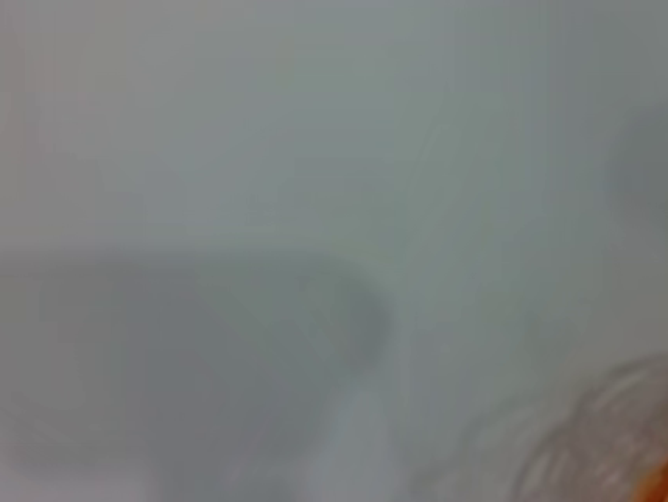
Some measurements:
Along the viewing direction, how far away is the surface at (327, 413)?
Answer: The depth is 22.9 centimetres.
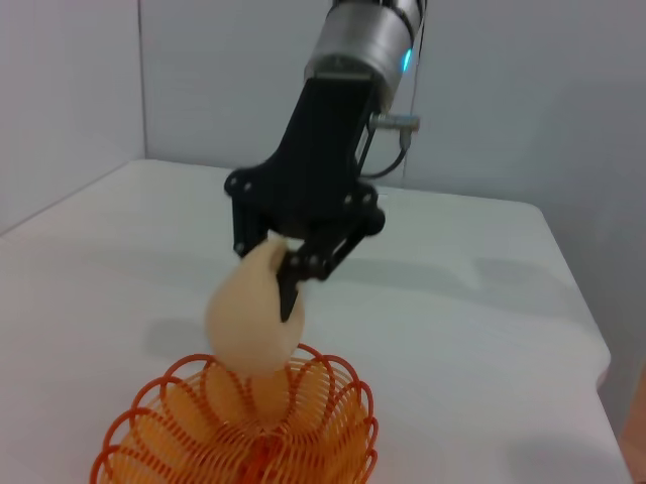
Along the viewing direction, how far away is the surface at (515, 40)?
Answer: The depth is 77.1 centimetres.
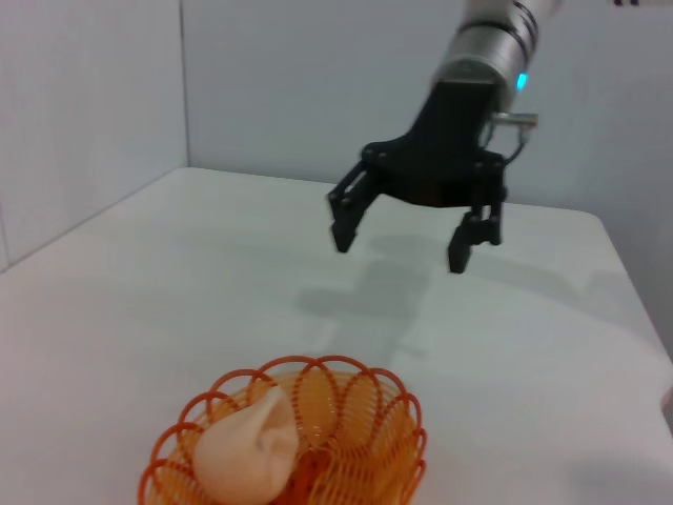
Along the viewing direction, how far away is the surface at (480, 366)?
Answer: The depth is 49.6 centimetres.
